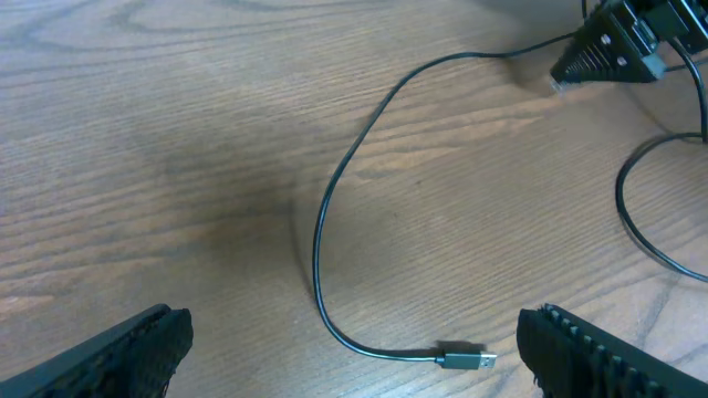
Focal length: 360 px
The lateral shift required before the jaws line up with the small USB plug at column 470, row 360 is 8.4cm right.
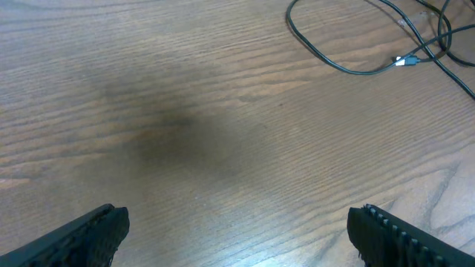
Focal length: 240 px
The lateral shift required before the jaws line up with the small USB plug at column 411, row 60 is 26.4cm right.
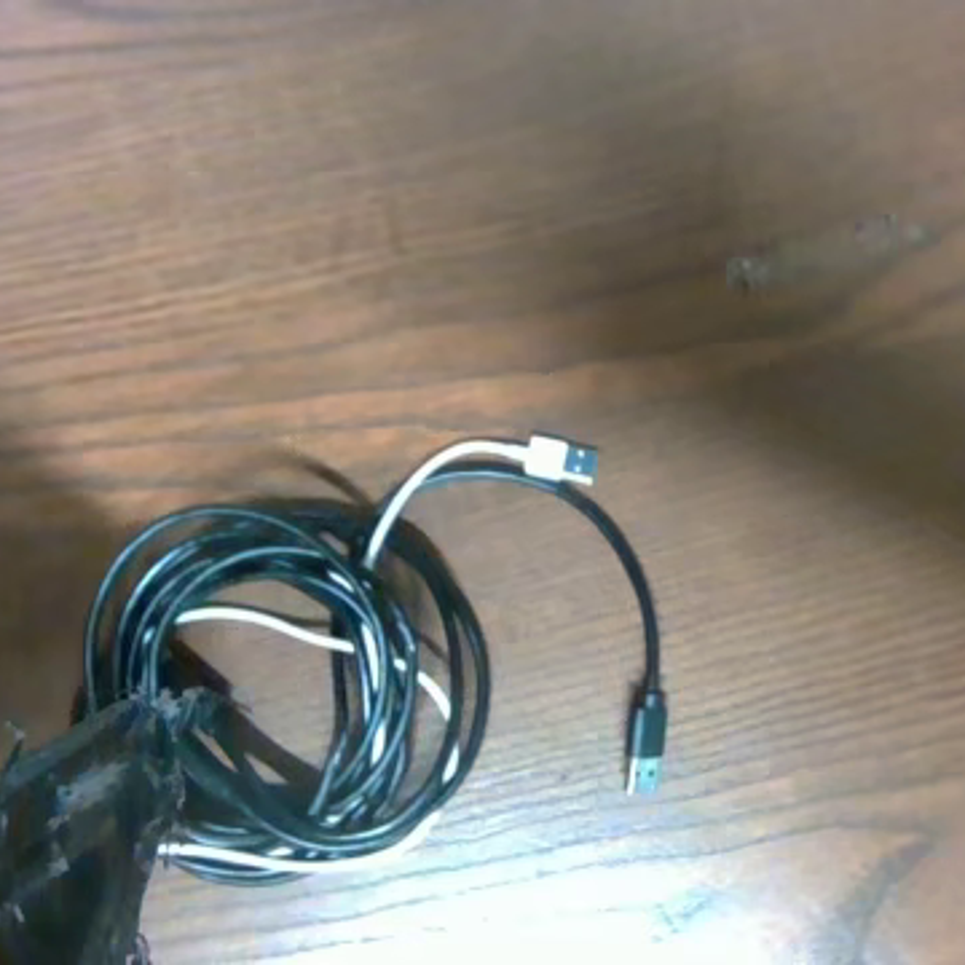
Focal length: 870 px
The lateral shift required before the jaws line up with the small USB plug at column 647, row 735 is 1.9cm right.
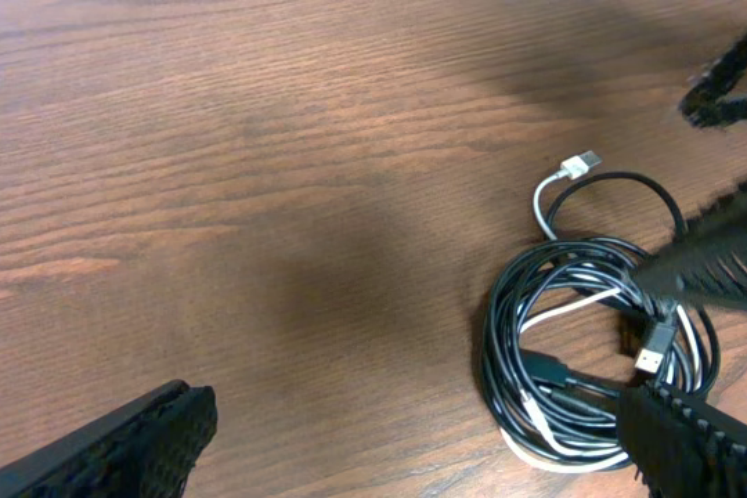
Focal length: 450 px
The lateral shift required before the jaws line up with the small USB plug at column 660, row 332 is 13.6cm right.
